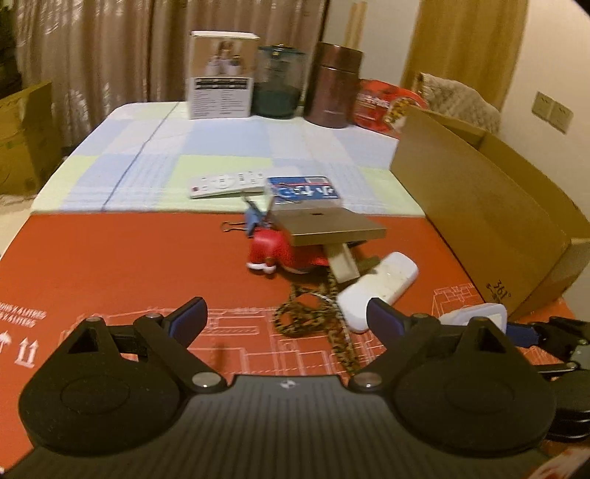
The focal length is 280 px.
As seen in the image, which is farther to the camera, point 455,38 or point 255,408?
point 455,38

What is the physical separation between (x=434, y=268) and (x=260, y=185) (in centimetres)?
23.3

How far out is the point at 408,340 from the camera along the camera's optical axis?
0.078m

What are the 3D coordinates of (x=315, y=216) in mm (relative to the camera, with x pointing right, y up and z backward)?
(26, 17, -261)

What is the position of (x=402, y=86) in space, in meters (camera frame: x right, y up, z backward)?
(0.332, 0.426, -0.664)

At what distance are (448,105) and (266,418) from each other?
2.917 ft

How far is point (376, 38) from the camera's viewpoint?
0.733m

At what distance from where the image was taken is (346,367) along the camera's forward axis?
0.185 meters

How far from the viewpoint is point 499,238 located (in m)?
0.236

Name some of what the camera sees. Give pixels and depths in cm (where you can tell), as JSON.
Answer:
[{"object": "leopard-print cord", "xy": [317, 321]}, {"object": "checked cloth", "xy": [221, 147], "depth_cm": 43.0}, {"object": "red snack bag", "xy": [387, 107], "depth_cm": 59.1}]

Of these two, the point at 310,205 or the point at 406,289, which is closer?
the point at 406,289

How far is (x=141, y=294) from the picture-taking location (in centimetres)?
20.8

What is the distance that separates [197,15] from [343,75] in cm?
105.1

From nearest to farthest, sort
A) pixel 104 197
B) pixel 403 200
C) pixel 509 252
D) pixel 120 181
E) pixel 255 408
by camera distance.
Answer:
pixel 255 408 → pixel 509 252 → pixel 104 197 → pixel 120 181 → pixel 403 200

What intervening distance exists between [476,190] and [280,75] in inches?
17.49

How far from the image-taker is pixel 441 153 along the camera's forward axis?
1.066ft

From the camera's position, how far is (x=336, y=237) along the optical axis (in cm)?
22.1

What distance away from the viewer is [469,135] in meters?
0.424
